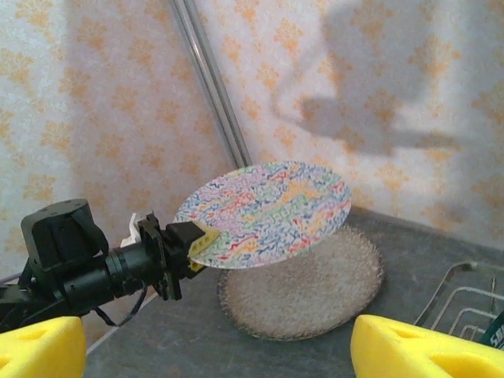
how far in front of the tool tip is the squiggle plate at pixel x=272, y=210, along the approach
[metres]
0.371 m
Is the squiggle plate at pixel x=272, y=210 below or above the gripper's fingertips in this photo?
above
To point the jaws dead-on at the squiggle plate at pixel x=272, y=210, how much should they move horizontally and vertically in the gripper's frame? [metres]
0.077 m right, then 0.160 m down
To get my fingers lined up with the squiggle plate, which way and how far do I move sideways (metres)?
0.077 m right
